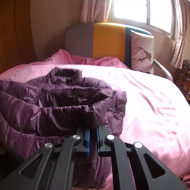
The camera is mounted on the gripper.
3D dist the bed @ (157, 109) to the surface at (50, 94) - 39.4 centimeters
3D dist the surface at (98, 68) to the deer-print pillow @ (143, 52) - 69.3 centimeters
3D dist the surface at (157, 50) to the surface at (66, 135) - 163.4 centimeters
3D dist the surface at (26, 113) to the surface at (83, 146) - 14.2 centimeters
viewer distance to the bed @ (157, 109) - 30.0 centimeters
